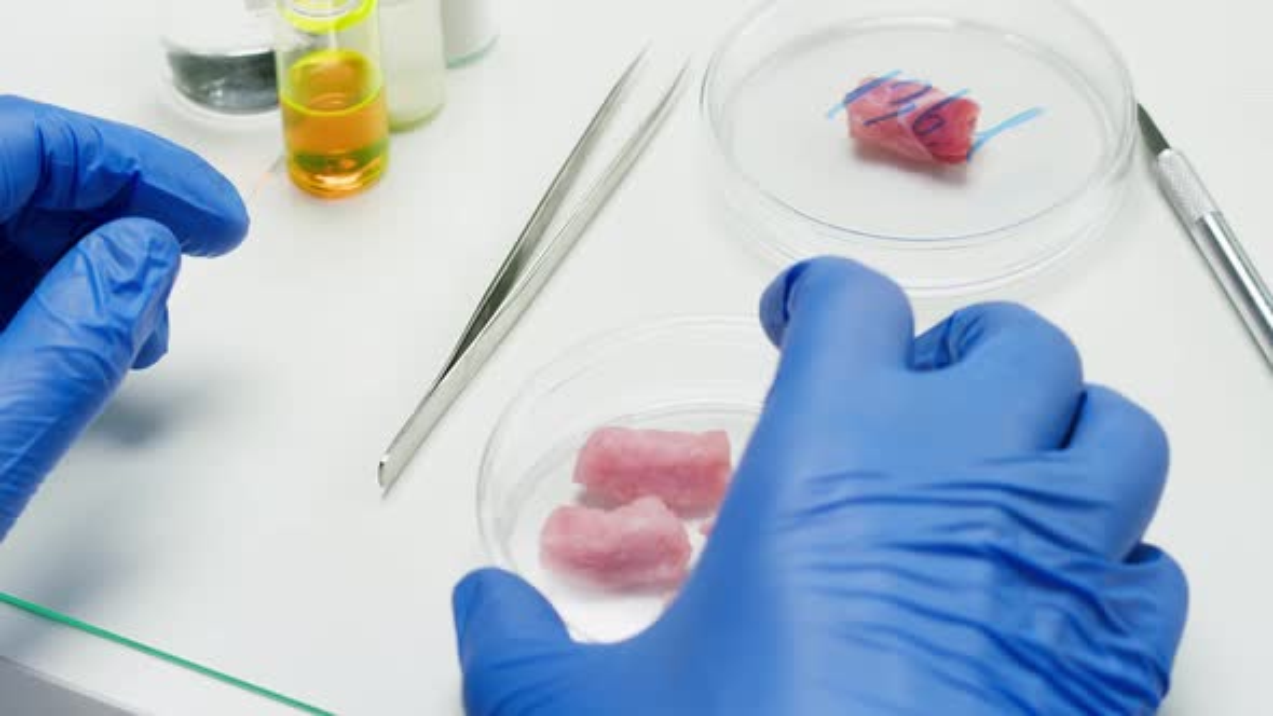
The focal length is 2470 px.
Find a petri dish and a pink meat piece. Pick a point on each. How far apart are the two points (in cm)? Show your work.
Petri dish: at (594, 400), depth ~ 53.8 cm
Pink meat piece: at (656, 466), depth ~ 50.9 cm
Offset across the image ~ 1.9 cm
Depth offset = 53.8 - 50.9 = 2.9 cm
Total distance = sqrt(offset across the image**2 + depth offset**2) = sqrt(1.9**2 + 2.9**2) = 3.5 cm
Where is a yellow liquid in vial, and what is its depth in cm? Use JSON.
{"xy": [335, 124], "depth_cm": 56.4}
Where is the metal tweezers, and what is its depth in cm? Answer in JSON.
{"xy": [529, 268], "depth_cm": 55.3}
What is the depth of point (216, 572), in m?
0.50
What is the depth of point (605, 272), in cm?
55.8
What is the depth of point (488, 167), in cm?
58.5
